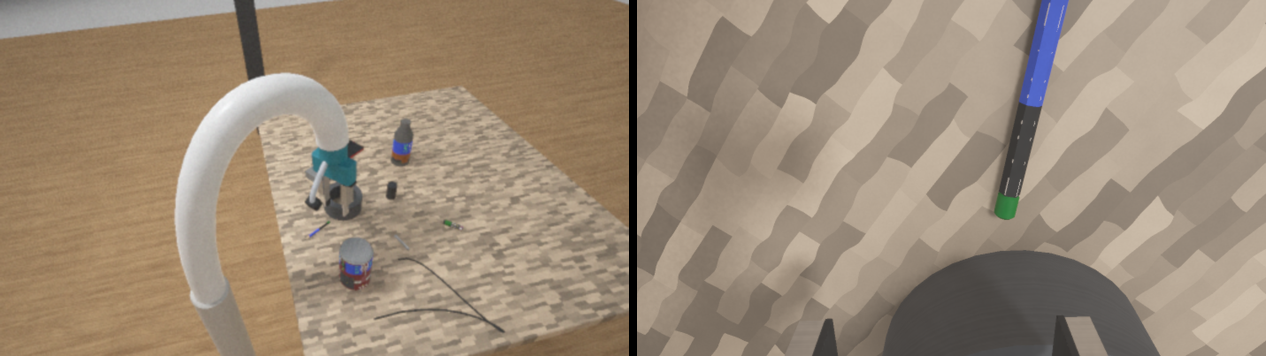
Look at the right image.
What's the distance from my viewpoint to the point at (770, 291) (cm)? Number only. 17.3
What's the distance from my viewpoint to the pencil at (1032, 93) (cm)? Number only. 13.3
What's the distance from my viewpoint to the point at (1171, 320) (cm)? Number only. 17.6
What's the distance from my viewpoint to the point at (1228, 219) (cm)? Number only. 15.8
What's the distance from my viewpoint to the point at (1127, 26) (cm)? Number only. 13.2
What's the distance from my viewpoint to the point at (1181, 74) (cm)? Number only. 13.8
